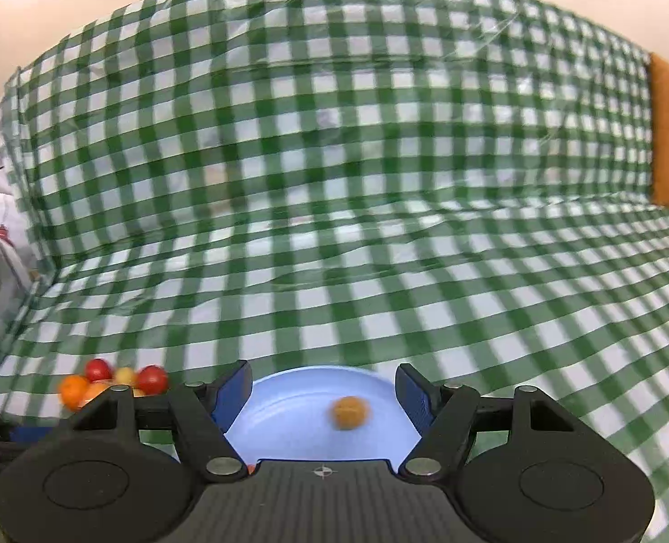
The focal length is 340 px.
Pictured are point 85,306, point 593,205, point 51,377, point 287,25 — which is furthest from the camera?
point 593,205

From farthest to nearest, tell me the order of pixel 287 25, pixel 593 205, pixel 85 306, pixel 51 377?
pixel 593 205 → pixel 287 25 → pixel 85 306 → pixel 51 377

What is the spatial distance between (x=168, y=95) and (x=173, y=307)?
0.32 meters

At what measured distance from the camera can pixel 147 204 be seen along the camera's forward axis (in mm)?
479

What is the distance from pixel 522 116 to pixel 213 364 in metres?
0.62

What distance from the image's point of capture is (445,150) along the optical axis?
51.8 cm

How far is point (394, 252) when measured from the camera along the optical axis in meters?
0.43

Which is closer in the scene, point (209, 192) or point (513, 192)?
point (209, 192)

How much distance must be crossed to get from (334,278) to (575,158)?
565 mm

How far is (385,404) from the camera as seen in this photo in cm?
25.1

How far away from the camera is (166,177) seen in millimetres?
471

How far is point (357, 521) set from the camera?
4.2 cm

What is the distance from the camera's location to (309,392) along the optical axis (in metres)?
0.27

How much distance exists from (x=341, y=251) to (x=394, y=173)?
0.18 m

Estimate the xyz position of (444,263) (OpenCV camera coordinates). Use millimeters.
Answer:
(138, -11, 412)

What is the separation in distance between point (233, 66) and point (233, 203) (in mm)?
218

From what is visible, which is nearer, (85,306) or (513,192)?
(85,306)

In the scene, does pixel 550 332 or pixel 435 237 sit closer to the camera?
pixel 550 332

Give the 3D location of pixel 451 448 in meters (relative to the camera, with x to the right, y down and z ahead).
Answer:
(0.025, 0.037, 0.061)

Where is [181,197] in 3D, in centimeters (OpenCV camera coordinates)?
(-24.1, -12.0, 48.9)

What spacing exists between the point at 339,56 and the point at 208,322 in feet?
1.39

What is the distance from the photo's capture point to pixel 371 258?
1.394 feet

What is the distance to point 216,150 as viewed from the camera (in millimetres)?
470
